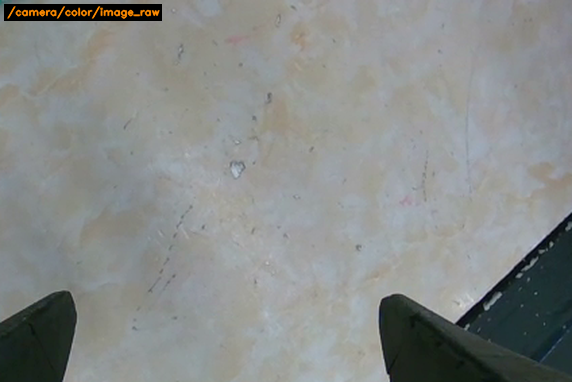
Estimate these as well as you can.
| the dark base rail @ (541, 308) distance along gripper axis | 12.4 centimetres |
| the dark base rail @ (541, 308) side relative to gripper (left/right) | Right |
